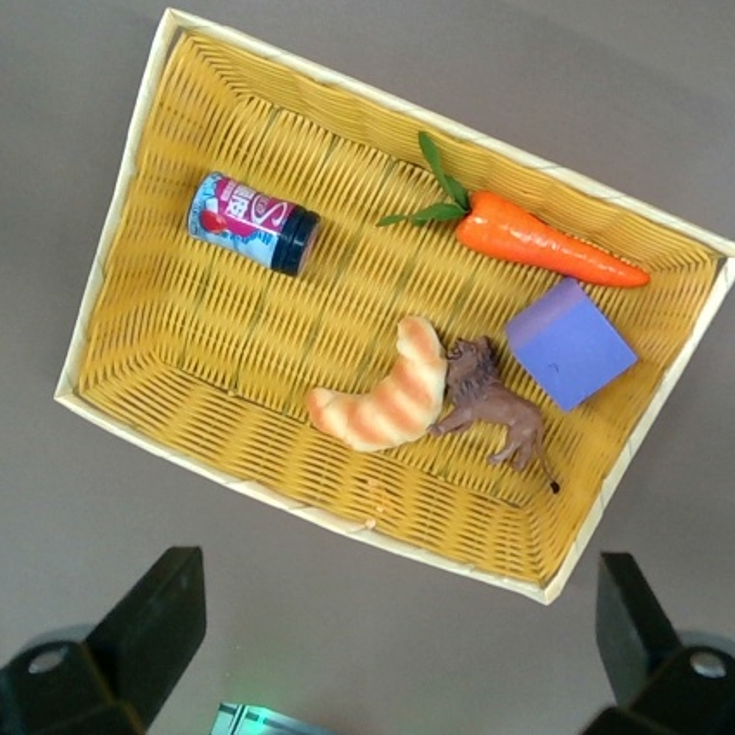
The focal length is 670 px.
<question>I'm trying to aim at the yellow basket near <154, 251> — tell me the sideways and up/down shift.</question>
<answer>left 19.8 cm, up 7.4 cm</answer>
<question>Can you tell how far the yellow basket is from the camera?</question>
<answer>47.4 cm</answer>
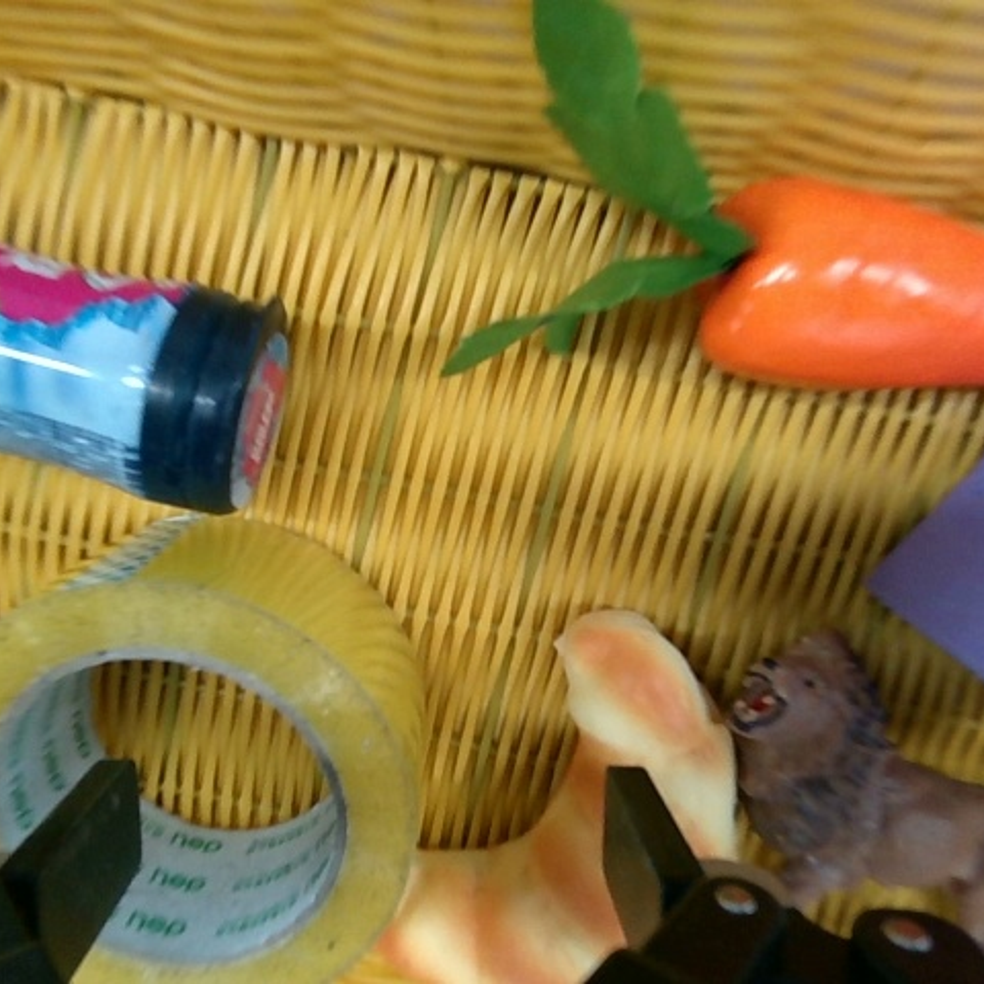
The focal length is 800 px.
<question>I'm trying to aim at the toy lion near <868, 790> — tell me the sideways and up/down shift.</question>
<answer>right 11.3 cm, down 1.2 cm</answer>
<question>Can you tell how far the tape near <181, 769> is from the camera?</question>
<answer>22.9 cm</answer>
